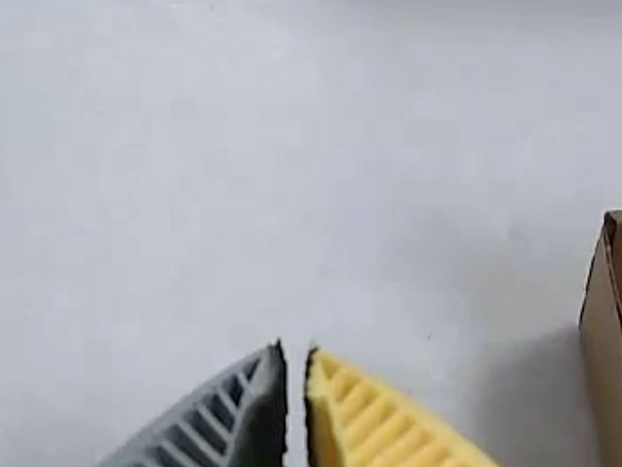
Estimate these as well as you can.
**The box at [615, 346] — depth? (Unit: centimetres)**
The camera sees the box at [615, 346] at a depth of 19.5 cm.

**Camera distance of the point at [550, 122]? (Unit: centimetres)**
In this image, the depth of the point at [550, 122] is roughly 30.9 cm.

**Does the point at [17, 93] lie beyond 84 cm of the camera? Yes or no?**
No

